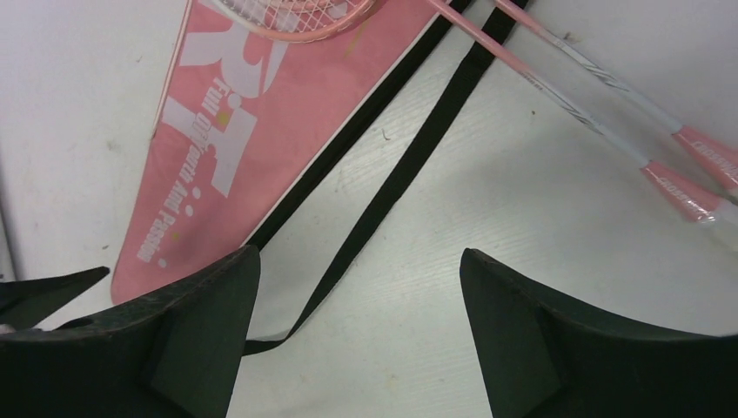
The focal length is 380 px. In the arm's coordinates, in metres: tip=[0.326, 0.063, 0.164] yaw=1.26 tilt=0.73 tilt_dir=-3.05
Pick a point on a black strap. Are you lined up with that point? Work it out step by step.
Black strap: at (475, 64)
Going straight down, the gripper lands at: (429, 189)
Gap right in the picture ≈ 0.030 m
Gap up in the picture ≈ 0.094 m
Picture right, in the arm's axes = (cos(yaw), sin(yaw)) = (cos(1.26), sin(1.26)) = (0.306, 0.952)
Picture up, in the arm's axes = (-sin(yaw), cos(yaw)) = (-0.952, 0.306)
Move = gap right * picture right + gap up * picture up = 0.030 * (0.306, 0.952) + 0.094 * (-0.952, 0.306) = (-0.080, 0.057) m
New position = tip + move = (0.326, 0.063) + (-0.080, 0.057) = (0.246, 0.120) m
Length of the move = sqrt((-0.080)^2 + 0.057^2) = 0.098 m
Lined up (within 0.02 m)? 0.098 >= 0.02, so no
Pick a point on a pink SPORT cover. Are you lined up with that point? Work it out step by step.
Pink SPORT cover: at (262, 96)
Going straight down, the gripper lands at: (429, 189)
Gap right in the picture ≈ -0.153 m
Gap up in the picture ≈ 0.076 m
Picture right, in the arm's axes = (cos(yaw), sin(yaw)) = (cos(1.26), sin(1.26)) = (0.306, 0.952)
Picture up, in the arm's axes = (-sin(yaw), cos(yaw)) = (-0.952, 0.306)
Move = gap right * picture right + gap up * picture up = -0.153 * (0.306, 0.952) + 0.076 * (-0.952, 0.306) = (-0.119, -0.122) m
New position = tip + move = (0.326, 0.063) + (-0.119, -0.122) = (0.207, -0.059) m
Length of the move = sqrt((-0.119)^2 + (-0.122)^2) = 0.170 m
Lined up (within 0.02 m)? 0.170 >= 0.02, so no
